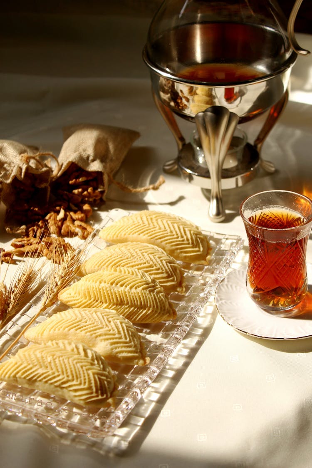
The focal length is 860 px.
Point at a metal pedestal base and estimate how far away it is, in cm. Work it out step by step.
Pixel: (227, 174)
Endpoints: (177, 167), (258, 169)
Size in pixels = sqrt((258 - 177)^2 + (169 - 167)^2) = 81 px
Real size ≈ 8.8 cm
Depth = focal length * real size / size in pixels = 860 * 8.8 / 81 = 93.4 cm
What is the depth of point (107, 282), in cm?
75.3
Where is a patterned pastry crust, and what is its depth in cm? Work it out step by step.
Pixel: (94, 333)
Endpoints: (29, 328), (143, 345)
Size in pixels = sqrt((143 - 29)^2 + (345 - 328)^2) = 115 px
Real size ≈ 9.6 cm
Depth = focal length * real size / size in pixels = 860 * 9.6 / 115 = 71.8 cm
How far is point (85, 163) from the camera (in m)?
0.943
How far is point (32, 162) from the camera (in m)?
0.926
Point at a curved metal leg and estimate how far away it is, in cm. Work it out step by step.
Pixel: (215, 149)
Endpoints: (215, 105), (215, 221)
Size in pixels = 221 - 105 = 116 px
Real size ≈ 11.6 cm
Depth = focal length * real size / size in pixels = 860 * 11.6 / 116 = 86.0 cm
